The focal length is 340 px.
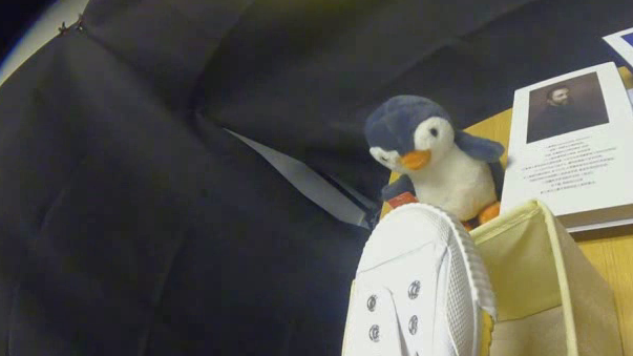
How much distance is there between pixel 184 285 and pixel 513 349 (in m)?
0.74

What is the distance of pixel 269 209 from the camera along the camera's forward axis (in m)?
0.96

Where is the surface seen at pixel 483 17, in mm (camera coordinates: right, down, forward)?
(263, -371, 541)

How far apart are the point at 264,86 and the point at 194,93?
23.8 cm

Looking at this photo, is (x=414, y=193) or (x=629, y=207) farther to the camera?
(x=414, y=193)

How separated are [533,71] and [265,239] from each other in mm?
785

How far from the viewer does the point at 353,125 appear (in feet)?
2.79

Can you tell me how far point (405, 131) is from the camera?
0.37m

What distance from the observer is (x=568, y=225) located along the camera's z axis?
0.26m

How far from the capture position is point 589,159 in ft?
0.90

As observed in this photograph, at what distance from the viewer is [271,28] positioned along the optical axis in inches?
28.45

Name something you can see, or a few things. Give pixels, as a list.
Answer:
- white shoe (410, 311)

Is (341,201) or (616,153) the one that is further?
(341,201)

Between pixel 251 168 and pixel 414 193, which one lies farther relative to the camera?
pixel 251 168

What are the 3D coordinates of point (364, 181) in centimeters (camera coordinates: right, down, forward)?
(13.7, 1.1, 98.3)

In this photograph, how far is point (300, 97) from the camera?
0.84 m

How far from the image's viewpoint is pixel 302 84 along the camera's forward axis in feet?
2.66

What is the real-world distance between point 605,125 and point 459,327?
0.34m
